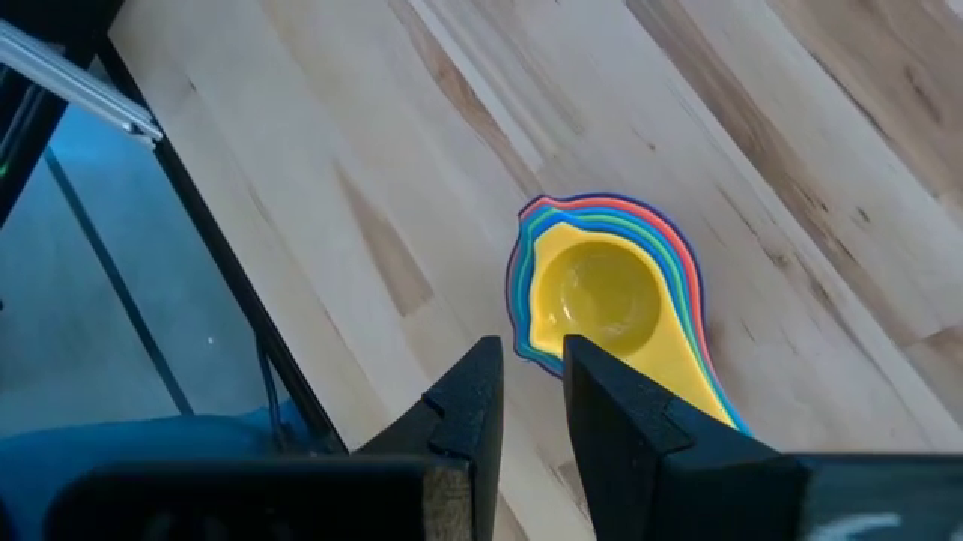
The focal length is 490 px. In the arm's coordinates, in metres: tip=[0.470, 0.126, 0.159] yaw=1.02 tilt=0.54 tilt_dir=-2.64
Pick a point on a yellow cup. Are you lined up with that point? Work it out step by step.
Yellow cup: at (602, 301)
Spot straight below the gripper: (629, 298)
Offset right in the image ≈ -0.011 m
Offset up in the image ≈ -0.002 m
Image right, in the arm's axes = (cos(yaw), sin(yaw)) = (cos(1.02), sin(1.02)) = (0.523, 0.852)
Image up, in the arm's axes = (-sin(yaw), cos(yaw)) = (-0.852, 0.523)
Move = offset right × image right + offset up × image up = -0.011 × (0.523, 0.852) + (-0.002) × (-0.852, 0.523) = (-0.004, -0.010) m
Goal = tip + move = (0.470, 0.126) + (-0.004, -0.010) = (0.466, 0.116) m
Length of the move = √((-0.004)² + (-0.010)²) = 0.011 m
Lined up (within 0.02 m)? 0.011 < 0.02, so yes
